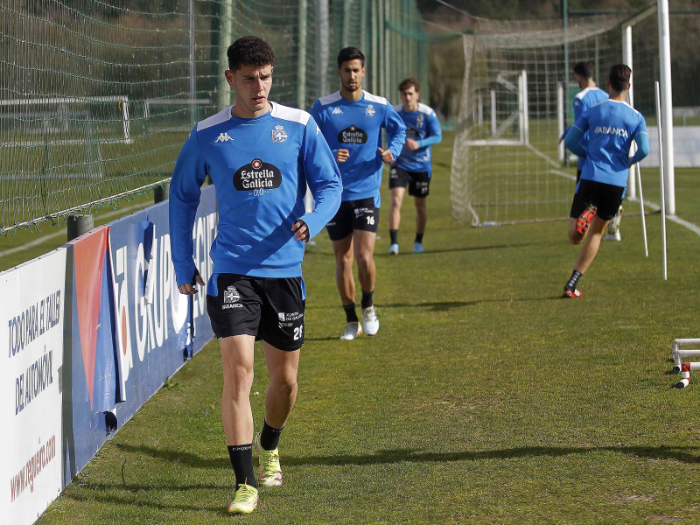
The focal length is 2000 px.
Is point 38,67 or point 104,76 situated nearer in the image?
point 38,67

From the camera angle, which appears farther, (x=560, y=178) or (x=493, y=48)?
(x=560, y=178)

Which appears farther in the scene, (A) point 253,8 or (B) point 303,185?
(A) point 253,8

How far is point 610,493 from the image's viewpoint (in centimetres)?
872

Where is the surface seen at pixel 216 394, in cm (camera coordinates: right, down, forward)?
(-91, 89, 1361)

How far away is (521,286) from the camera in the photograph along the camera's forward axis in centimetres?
2088

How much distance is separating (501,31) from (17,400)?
26.4 meters

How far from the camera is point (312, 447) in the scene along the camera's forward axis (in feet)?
35.8

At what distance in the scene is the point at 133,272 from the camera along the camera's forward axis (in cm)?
1240

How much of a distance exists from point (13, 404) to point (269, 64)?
2028mm

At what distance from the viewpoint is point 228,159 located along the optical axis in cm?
915

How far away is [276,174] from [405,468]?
1.71 meters

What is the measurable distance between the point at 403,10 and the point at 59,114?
59.3 meters

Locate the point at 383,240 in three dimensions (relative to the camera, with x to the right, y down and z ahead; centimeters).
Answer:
(52, -34, 3085)

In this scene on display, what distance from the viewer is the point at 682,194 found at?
38.8m

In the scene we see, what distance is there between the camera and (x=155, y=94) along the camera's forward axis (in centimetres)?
1456

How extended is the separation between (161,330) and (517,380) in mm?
2491

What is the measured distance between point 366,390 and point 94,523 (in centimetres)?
459

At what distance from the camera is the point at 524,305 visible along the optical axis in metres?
18.7

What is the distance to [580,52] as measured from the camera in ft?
224

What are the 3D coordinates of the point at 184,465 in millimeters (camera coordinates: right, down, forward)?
(-871, 1064, 10520)

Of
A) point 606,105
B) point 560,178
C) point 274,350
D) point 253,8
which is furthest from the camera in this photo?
point 560,178

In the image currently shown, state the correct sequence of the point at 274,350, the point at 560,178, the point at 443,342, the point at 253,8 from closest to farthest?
the point at 274,350
the point at 443,342
the point at 253,8
the point at 560,178
